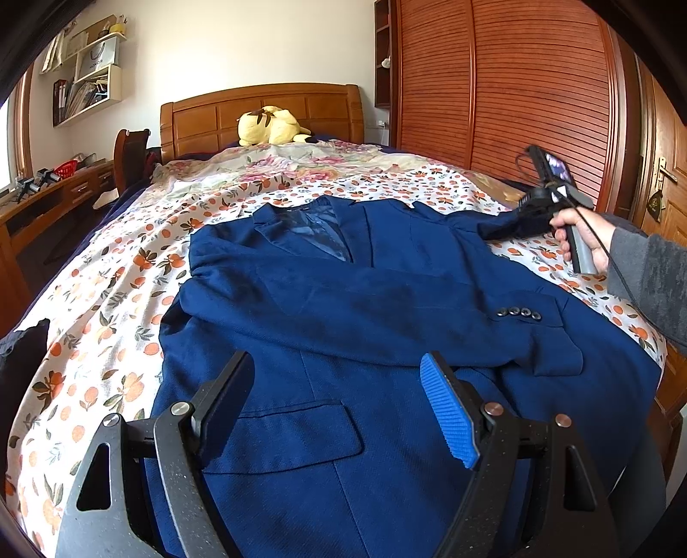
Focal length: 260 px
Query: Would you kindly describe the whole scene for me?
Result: This is a bedroom with a wooden bed, a slatted wooden wardrobe, a desk and wall shelves. A navy blue jacket is spread over the patterned bedding, and a yellow plush toy rests near the headboard. Black gripper jaws are in the foreground, and a hand on the right holds a dark device with a cable.
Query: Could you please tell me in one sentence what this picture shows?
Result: A navy blue suit jacket is laid out on a bed with a fruit-print sheet, with black gripper jaws in the foreground and a hand holding a dark device on the right.
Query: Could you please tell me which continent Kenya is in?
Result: Kenya is in Africa.
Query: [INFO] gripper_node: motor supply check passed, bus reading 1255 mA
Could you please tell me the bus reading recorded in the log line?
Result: 1255 mA
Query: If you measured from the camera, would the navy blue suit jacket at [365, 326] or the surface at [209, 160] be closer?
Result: navy blue suit jacket at [365, 326]
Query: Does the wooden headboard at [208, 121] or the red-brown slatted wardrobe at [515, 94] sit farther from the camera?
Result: wooden headboard
